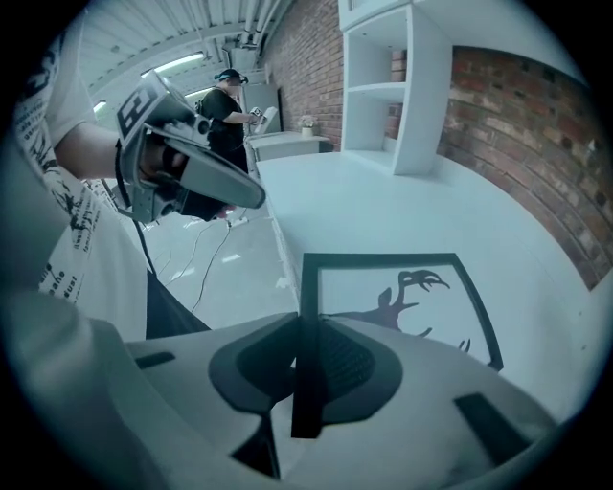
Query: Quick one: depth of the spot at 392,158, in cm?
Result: ~48.0 cm
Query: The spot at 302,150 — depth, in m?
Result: ~1.038 m
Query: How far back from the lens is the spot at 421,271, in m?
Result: ~0.140 m
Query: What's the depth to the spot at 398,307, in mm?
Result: ~123 mm
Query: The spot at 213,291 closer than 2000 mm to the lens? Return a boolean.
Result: true
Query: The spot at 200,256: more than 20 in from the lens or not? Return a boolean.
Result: true
